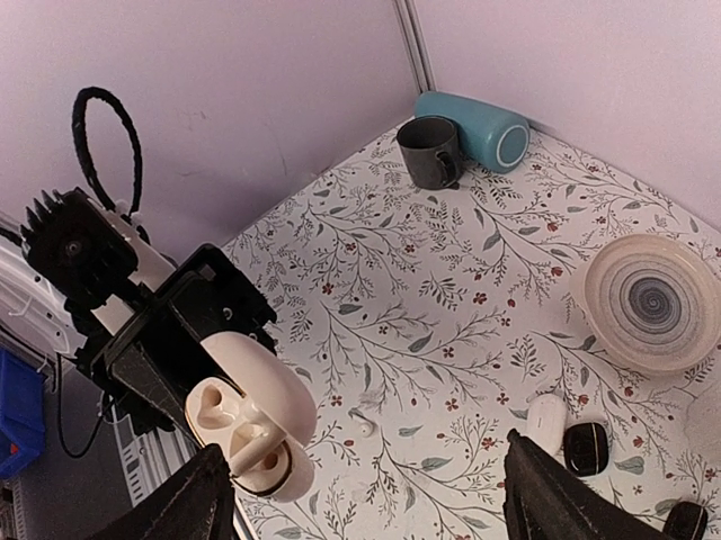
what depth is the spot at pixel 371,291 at It's 50.8 centimeters away.
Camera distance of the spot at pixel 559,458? The camera is 31.0 centimeters from the spot at pixel 559,458.
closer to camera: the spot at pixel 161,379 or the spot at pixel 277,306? It looks like the spot at pixel 161,379 is nearer.
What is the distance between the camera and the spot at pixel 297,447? 10.9 centimeters from the camera.
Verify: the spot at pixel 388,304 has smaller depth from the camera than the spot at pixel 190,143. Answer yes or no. yes
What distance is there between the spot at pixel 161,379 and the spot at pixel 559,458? Just about 35.2 centimeters.
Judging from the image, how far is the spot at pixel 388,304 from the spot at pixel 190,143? Straight line: 43.6 centimeters.
